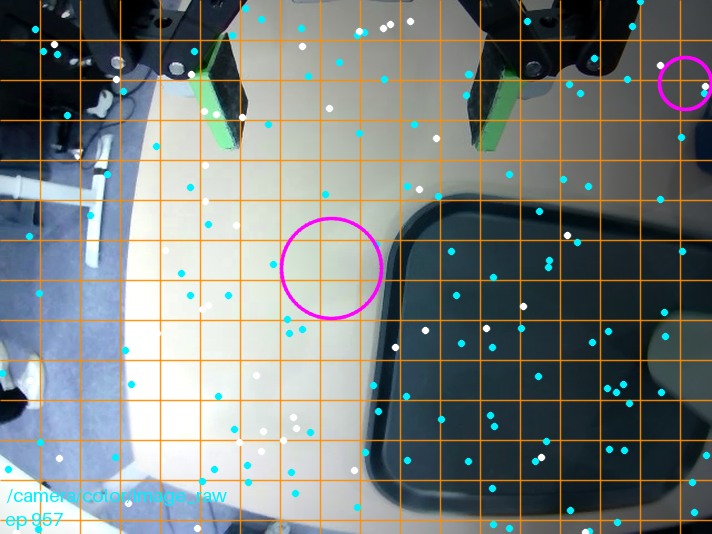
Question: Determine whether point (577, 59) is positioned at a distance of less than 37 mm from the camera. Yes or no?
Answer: No

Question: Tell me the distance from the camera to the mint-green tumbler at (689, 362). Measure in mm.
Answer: 211

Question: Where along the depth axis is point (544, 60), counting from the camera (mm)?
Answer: 87

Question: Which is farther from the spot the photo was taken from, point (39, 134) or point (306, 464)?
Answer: point (39, 134)

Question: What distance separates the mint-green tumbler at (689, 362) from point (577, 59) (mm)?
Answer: 257

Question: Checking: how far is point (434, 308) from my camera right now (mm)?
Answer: 298

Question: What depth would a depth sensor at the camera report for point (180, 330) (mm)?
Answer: 331

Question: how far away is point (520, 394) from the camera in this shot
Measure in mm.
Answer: 292

